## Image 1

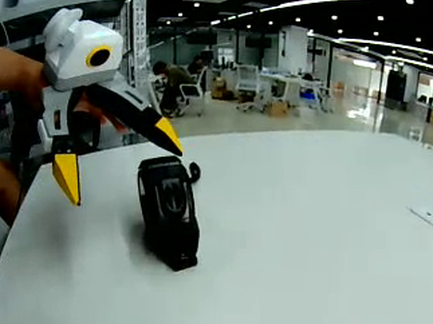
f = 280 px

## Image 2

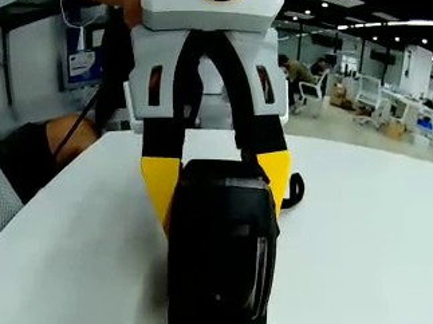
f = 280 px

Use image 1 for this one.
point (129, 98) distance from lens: 29.8 cm
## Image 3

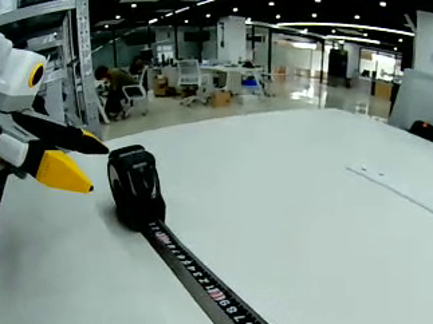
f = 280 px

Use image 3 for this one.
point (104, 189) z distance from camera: 40.9 cm
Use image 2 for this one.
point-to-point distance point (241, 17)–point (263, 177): 9.4 cm
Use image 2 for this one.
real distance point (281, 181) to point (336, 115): 441.0 cm
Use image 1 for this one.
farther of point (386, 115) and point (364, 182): point (386, 115)
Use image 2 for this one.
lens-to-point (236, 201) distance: 11.3 cm
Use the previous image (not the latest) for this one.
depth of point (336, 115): 410.2 cm
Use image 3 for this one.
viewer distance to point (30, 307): 19.0 cm
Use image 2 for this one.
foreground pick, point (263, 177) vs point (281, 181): point (263, 177)
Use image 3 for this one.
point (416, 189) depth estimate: 41.5 cm
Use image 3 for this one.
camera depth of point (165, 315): 19.0 cm
